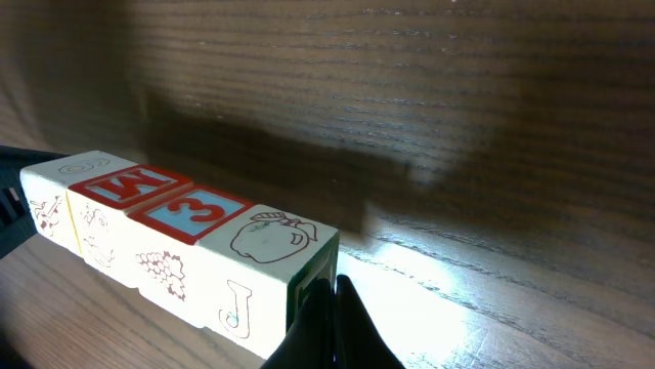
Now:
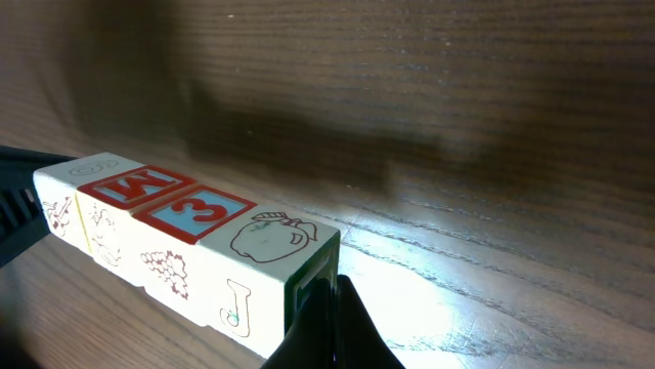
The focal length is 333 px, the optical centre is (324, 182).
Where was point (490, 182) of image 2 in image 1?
[506, 177]
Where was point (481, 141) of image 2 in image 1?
[495, 126]
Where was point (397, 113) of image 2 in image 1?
[391, 91]
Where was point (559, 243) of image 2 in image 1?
[591, 251]
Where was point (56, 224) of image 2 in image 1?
moved
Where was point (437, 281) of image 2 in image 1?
[440, 292]
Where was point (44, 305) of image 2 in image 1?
[25, 304]
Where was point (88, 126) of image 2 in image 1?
[49, 113]
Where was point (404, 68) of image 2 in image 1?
[399, 34]
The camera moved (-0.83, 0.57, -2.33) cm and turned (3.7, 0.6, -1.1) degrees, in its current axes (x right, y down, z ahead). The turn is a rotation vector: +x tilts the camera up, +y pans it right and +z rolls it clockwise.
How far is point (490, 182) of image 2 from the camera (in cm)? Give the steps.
Same point in image 1: (506, 177)
Lens distortion: small
With the camera's turn undone = (506, 177) rotated by (-3.7, -0.6, 1.1) degrees = (502, 202)
Parallax in y = 202 - 182 = 20 px
Pixels from centre = 202 - 182 = 20 px
Depth = (focal length · move down - pixels from centre · move ahead) / parallax = (333 · 0.57 - 20 · (-2.33)) / 20 = (189.81 - (-46.6)) / 20 = 236.41 / 20 = 11.8 cm
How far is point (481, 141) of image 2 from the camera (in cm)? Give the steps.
Same point in image 1: (495, 126)
Lens distortion: small
With the camera's turn undone = (495, 126) rotated by (-3.7, -0.6, 1.1) degrees = (490, 151)
Parallax in y = 151 - 141 = 10 px
Pixels from centre = 151 - 182 = -31 px
Depth = (focal length · move down - pixels from centre · move ahead) / parallax = (333 · 0.57 - (-31) · (-2.33)) / 10 = (189.81 - 72.23) / 10 = 117.58 / 10 = 11.8 cm
